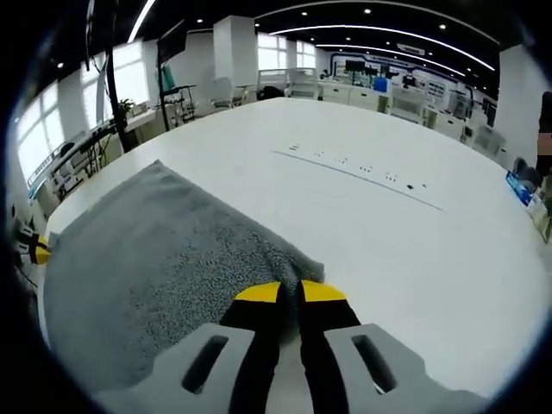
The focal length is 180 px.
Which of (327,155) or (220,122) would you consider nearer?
(327,155)

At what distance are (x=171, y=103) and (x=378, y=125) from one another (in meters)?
2.14

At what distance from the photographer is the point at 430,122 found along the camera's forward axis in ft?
5.32

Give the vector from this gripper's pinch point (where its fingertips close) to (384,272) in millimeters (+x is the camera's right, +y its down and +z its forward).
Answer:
(73, 5, 2)

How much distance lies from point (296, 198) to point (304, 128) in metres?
0.27

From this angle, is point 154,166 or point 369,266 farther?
point 154,166

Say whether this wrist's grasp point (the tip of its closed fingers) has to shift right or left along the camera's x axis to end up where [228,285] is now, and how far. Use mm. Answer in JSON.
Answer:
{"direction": "left", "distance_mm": 52}

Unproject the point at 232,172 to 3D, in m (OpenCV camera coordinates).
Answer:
(-0.077, -0.042, 0.258)

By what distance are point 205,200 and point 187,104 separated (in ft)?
8.31

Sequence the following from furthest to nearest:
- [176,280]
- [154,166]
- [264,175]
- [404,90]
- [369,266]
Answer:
[404,90], [154,166], [264,175], [369,266], [176,280]

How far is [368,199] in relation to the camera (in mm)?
204

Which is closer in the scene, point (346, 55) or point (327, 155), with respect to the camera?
point (327, 155)

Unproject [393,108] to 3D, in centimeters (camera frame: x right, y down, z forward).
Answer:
(142.9, -122.4, 185.1)

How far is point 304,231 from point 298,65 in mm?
6456

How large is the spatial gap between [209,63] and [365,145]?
503.6 centimetres

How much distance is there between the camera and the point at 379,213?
0.18 meters

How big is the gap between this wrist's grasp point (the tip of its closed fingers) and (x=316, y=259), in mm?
24

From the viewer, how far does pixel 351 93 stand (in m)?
2.10

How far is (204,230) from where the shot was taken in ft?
0.51

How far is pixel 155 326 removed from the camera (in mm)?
81

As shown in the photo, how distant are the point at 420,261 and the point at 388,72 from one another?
5.92 meters

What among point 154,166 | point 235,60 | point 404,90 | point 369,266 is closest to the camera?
point 369,266

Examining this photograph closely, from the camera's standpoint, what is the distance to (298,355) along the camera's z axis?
84 mm

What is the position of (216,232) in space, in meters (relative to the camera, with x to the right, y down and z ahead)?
(-0.062, 0.028, 0.155)

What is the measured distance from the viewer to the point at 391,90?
71.93 inches

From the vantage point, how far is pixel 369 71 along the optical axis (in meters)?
3.66

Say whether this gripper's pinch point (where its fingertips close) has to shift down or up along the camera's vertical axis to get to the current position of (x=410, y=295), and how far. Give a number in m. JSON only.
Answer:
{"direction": "down", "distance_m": 0.022}
